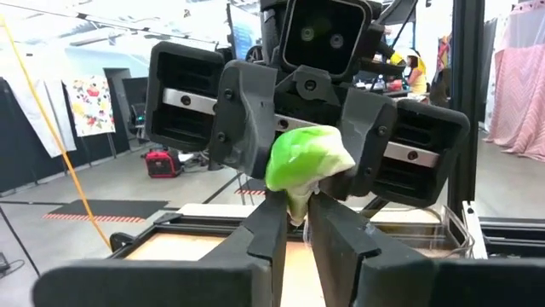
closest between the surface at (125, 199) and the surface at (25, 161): the surface at (125, 199)
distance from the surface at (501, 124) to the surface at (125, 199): 5.01 m
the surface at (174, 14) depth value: 4.91 m
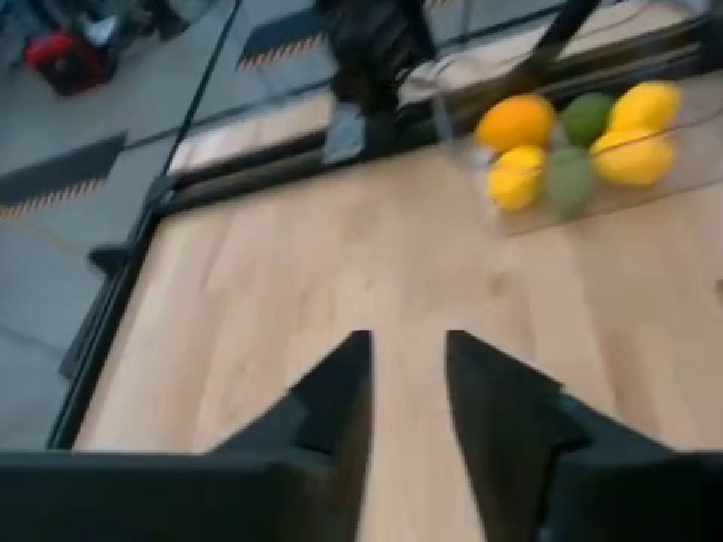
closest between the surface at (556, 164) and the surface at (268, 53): the surface at (556, 164)
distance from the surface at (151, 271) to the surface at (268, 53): 2.84 m
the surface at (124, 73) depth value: 3.86 m
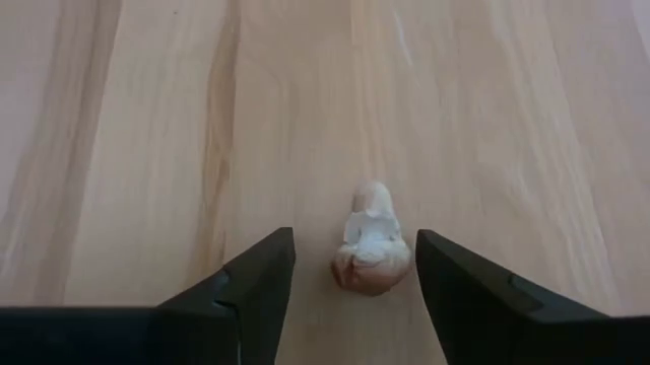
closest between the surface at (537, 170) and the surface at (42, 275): the surface at (42, 275)
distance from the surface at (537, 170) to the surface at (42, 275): 0.18 m
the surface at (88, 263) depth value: 0.10 m
